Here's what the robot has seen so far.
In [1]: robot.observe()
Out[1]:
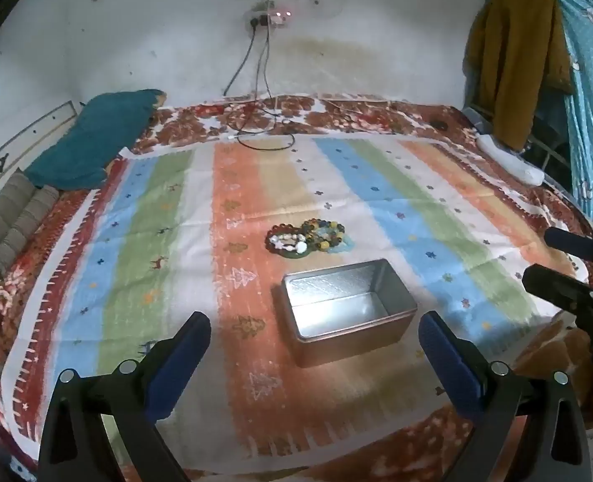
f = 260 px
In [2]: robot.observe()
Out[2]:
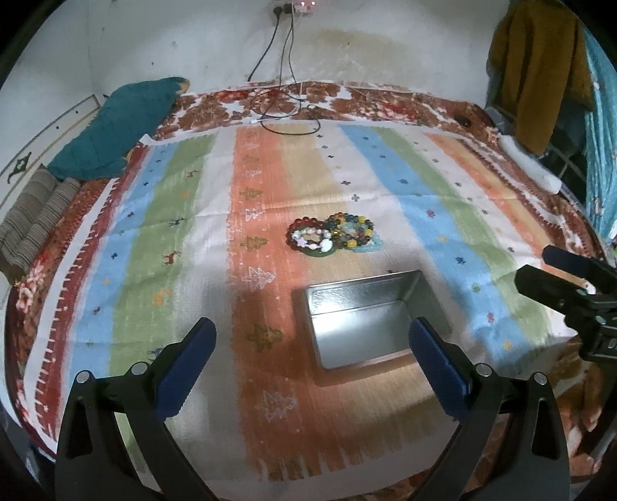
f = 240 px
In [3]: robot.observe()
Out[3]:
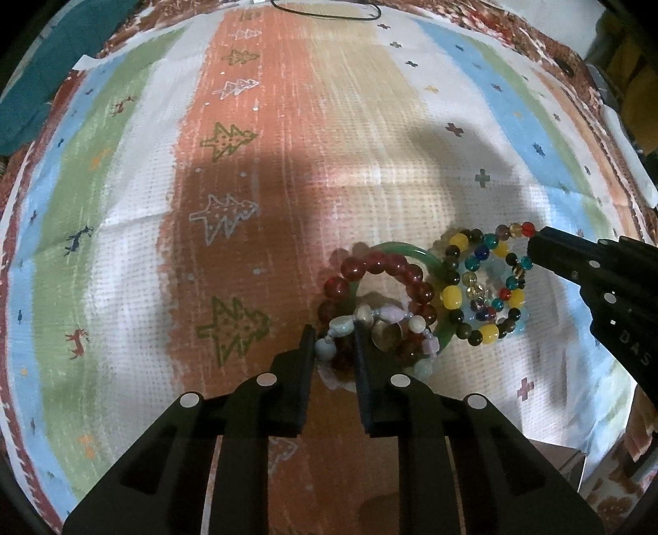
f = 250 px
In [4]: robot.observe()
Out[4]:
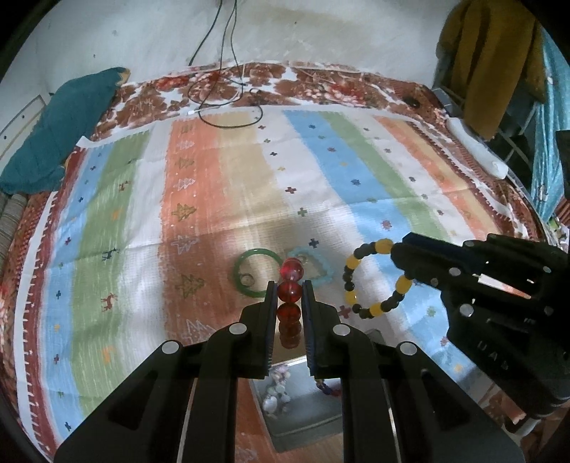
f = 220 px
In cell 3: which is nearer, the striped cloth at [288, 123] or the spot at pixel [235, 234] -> The spot at pixel [235, 234]
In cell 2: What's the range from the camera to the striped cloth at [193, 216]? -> 380 mm
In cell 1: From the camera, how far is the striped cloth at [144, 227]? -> 446 mm
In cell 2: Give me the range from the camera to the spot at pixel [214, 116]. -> 679 mm
